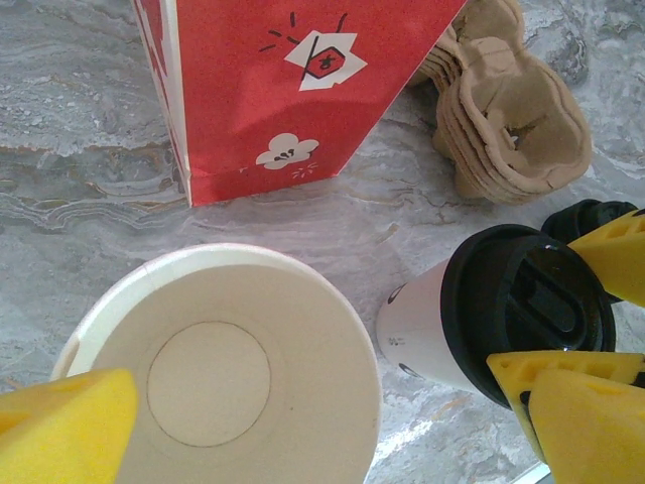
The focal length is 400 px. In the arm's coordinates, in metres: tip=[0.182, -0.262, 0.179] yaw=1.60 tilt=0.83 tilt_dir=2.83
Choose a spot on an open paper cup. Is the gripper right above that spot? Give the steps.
Open paper cup: pixel (217, 373)
Where the gripper would land: (252, 382)
Offset right in the picture: about -0.018 m
Offset up in the picture: about 0.005 m
Picture right, in the arm's axes = (cos(yaw), sin(yaw)) = (cos(1.60), sin(1.60)) = (-0.029, 1.000)
Picture up, in the arm's axes = (-sin(yaw), cos(yaw)) = (-1.000, -0.029)
Move = offset right * picture right + offset up * picture up = -0.018 * (-0.029, 1.000) + 0.005 * (-1.000, -0.029) = (-0.004, -0.018) m
New position = tip + move = (0.182, -0.262) + (-0.004, -0.018) = (0.178, -0.280) m
Distance to move = sqrt((-0.004)^2 + (-0.018)^2) = 0.018 m
Lined up (within 0.02 m)? 0.018 < 0.02, so yes
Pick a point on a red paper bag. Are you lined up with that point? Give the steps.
Red paper bag: pixel (272, 91)
Where the gripper would land: (252, 382)
Offset right in the picture: about -0.011 m, after correcting for the viewing angle (in raw pixels, the point is right of the landing spot)
Offset up in the picture: about 0.117 m
Picture right, in the arm's axes = (cos(yaw), sin(yaw)) = (cos(1.60), sin(1.60)) = (-0.029, 1.000)
Picture up, in the arm's axes = (-sin(yaw), cos(yaw)) = (-1.000, -0.029)
Move = offset right * picture right + offset up * picture up = -0.011 * (-0.029, 1.000) + 0.117 * (-1.000, -0.029) = (-0.117, -0.014) m
New position = tip + move = (0.182, -0.262) + (-0.117, -0.014) = (0.065, -0.276) m
Distance to move = sqrt((-0.117)^2 + (-0.014)^2) = 0.118 m
Lined up (within 0.02 m)? 0.118 >= 0.02, so no
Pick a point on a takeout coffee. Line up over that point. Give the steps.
Takeout coffee: pixel (524, 303)
Where the gripper would land: (252, 382)
Offset right in the picture: about 0.106 m
Offset up in the picture: about 0.034 m
Picture right, in the arm's axes = (cos(yaw), sin(yaw)) = (cos(1.60), sin(1.60)) = (-0.029, 1.000)
Picture up, in the arm's axes = (-sin(yaw), cos(yaw)) = (-1.000, -0.029)
Move = offset right * picture right + offset up * picture up = 0.106 * (-0.029, 1.000) + 0.034 * (-1.000, -0.029) = (-0.037, 0.105) m
New position = tip + move = (0.182, -0.262) + (-0.037, 0.105) = (0.145, -0.157) m
Distance to move = sqrt((-0.037)^2 + 0.105^2) = 0.111 m
Lined up to begin with (within 0.02 m)? 0.111 >= 0.02, so no
